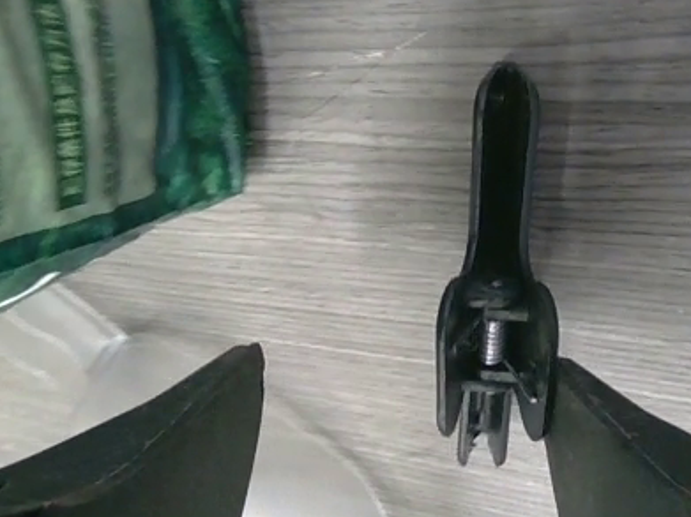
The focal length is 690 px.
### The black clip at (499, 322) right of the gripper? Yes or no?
yes

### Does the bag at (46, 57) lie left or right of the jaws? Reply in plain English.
Left, judging by the image.

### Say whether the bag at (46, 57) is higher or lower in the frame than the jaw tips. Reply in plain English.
The bag at (46, 57) is higher in the frame.

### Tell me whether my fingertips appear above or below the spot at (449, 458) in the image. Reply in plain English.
In the image, the fingertips are above the spot at (449, 458).

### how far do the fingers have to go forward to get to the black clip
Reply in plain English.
Something like 0.005 meters.

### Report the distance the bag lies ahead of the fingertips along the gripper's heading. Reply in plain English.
Still 0.023 meters.

